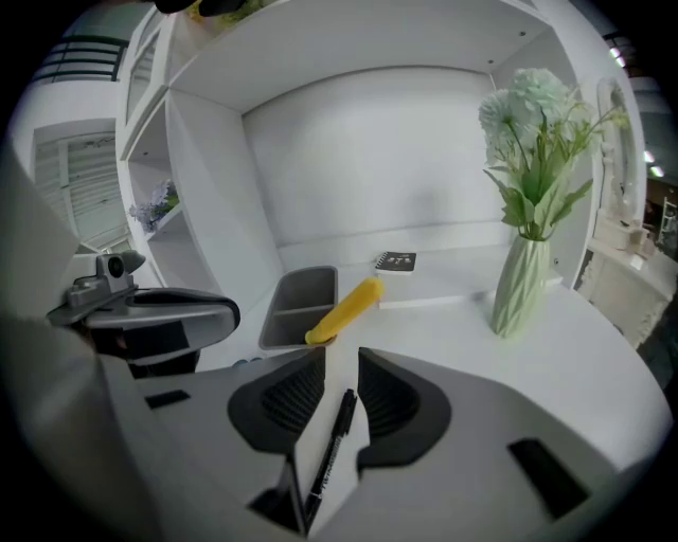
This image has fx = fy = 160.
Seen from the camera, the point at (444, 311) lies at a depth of 21.8 cm.
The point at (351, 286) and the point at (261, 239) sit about 27.4 cm from each other.
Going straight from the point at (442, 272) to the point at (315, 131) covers 44.4 cm.
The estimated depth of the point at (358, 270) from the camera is 40.7 cm.
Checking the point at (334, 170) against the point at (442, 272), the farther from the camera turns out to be the point at (334, 170).
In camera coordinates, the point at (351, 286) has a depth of 34.5 cm.
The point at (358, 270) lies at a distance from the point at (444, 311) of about 23.0 cm.
